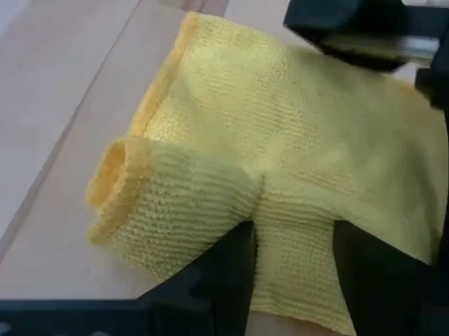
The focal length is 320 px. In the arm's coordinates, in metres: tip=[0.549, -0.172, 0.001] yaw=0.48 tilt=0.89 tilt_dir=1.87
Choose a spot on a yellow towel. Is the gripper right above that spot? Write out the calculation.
Yellow towel: at (291, 212)
Going straight down, the gripper lands at: (290, 236)
Offset right in the picture ≈ -0.002 m
Offset up in the picture ≈ 0.005 m
Picture right, in the arm's axes = (cos(yaw), sin(yaw)) = (cos(0.48), sin(0.48)) = (0.887, 0.462)
Picture up, in the arm's axes = (-sin(yaw), cos(yaw)) = (-0.462, 0.887)
Move = offset right × picture right + offset up × picture up = -0.002 × (0.887, 0.462) + 0.005 × (-0.462, 0.887) = (-0.004, 0.004) m
New position = tip + move = (0.549, -0.172) + (-0.004, 0.004) = (0.545, -0.168) m
Distance to move = √((-0.004)² + 0.004²) = 0.006 m
Lined up (within 0.02 m)? 0.006 < 0.02, so yes
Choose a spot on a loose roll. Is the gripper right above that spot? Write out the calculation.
Loose roll: at (140, 193)
Going straight down, the gripper lands at: (290, 236)
Offset right in the picture ≈ -0.047 m
Offset up in the picture ≈ 0.002 m
Picture right, in the arm's axes = (cos(yaw), sin(yaw)) = (cos(0.48), sin(0.48)) = (0.887, 0.462)
Picture up, in the arm's axes = (-sin(yaw), cos(yaw)) = (-0.462, 0.887)
Move = offset right × picture right + offset up × picture up = -0.047 × (0.887, 0.462) + 0.002 × (-0.462, 0.887) = (-0.043, -0.020) m
New position = tip + move = (0.549, -0.172) + (-0.043, -0.020) = (0.506, -0.192) m
Distance to move = √((-0.043)² + (-0.020)²) = 0.047 m
Lined up (within 0.02 m)? 0.047 ≥ 0.02, so no
